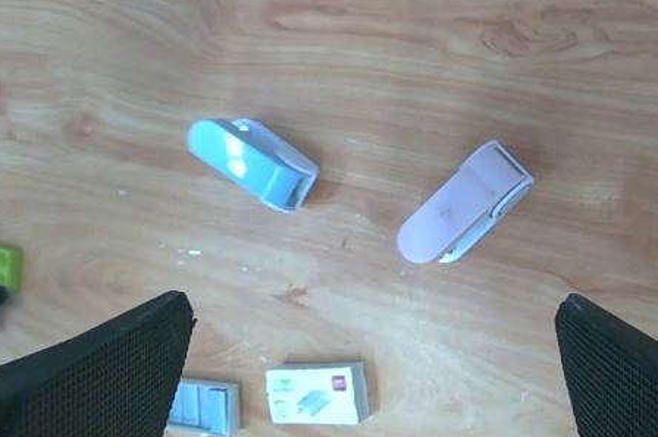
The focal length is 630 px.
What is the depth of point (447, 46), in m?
0.320
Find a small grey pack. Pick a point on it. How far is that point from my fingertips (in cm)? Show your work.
Where the fingertips would meet: pixel (371, 305), depth ~ 14.9 cm
Small grey pack: pixel (207, 406), depth ~ 37.9 cm
Ahead = object depth - fingertip depth = 37.9 - 14.9 = 23.0 cm
Right of the fingertips ~ -10.8 cm
Down from the fingertips ~ 9.2 cm
Straight-line distance = sqrt(ahead**2 + right**2 + down**2) = sqrt(23.0**2 + (-10.8)**2 + 9.2**2) = 27.0 cm
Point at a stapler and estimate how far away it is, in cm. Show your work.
Position in the image: (463, 203)
Edges: (411, 261), (515, 157)
Span in pixels = sqrt((515 - 411)**2 + (261 - 157)**2) = 147 px
Physical span ~ 6.7 cm
Depth = focal length * physical span / span in pixels = 630 * 6.7 / 147 = 28.7 cm
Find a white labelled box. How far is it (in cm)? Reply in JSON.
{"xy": [320, 393], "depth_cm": 34.1}
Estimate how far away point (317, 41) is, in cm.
35.0
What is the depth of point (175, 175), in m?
0.396
